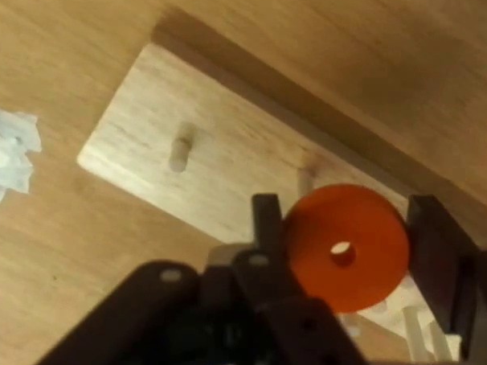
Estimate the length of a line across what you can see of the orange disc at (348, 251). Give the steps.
Physical size ~ 3.5 cm
Opposite edges: (335, 185), (360, 309)
Size in the image = sqrt((360 - 335)**2 + (309 - 185)**2) = 126 px
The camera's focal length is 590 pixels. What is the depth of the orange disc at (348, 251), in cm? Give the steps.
Depth = focal length * physical size / size in the image = 590 * 3.5 / 126 = 16.4 cm
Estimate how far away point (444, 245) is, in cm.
14.0
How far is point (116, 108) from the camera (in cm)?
18.7
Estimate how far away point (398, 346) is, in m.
0.260
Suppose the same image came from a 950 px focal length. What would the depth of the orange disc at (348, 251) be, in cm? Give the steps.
Depth = focal length * physical size / size in the image = 950 * 3.5 / 126 = 26.4 cm
